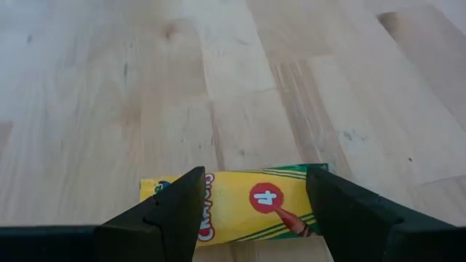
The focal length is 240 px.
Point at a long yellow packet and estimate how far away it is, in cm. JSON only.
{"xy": [258, 209], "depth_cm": 10.3}
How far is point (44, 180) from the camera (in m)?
0.142
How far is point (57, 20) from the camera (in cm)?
22.2
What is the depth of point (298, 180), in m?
0.109
